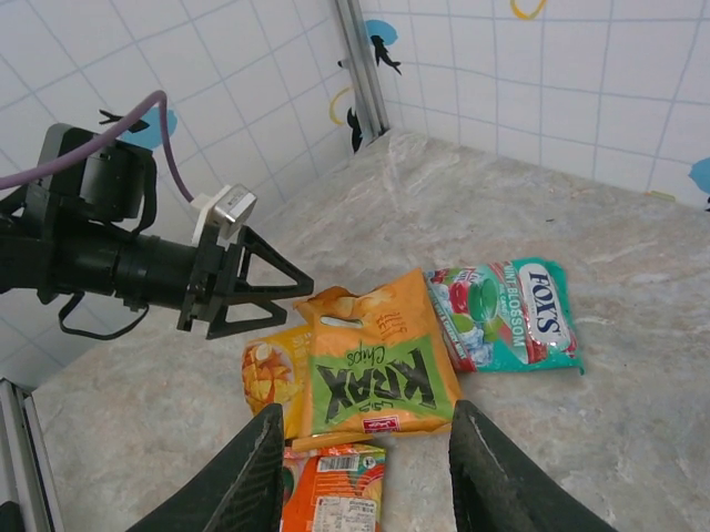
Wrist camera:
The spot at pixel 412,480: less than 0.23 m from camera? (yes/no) No
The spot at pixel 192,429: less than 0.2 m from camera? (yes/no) No
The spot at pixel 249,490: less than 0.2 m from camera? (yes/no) Yes
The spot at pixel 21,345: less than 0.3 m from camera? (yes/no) No
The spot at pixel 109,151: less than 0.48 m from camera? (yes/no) Yes
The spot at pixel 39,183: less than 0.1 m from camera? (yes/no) No
